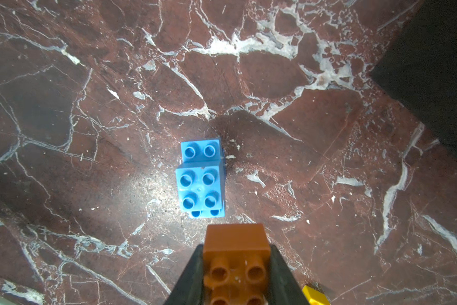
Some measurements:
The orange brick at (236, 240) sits 1.6 centimetres from the gripper's fingertips.
